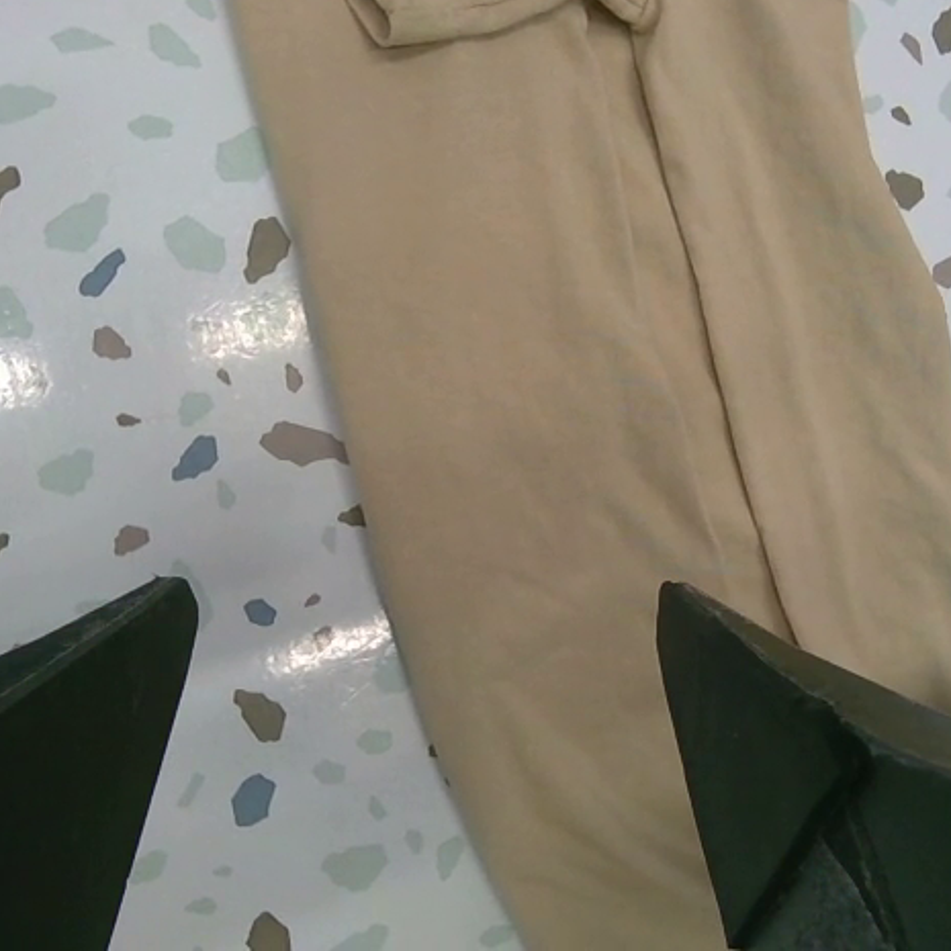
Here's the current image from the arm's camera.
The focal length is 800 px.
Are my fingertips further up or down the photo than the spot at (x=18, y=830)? up
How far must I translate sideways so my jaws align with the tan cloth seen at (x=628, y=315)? 2.5 in right
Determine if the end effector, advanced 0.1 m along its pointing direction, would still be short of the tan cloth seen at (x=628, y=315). yes
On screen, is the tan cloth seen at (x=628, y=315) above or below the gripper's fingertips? above
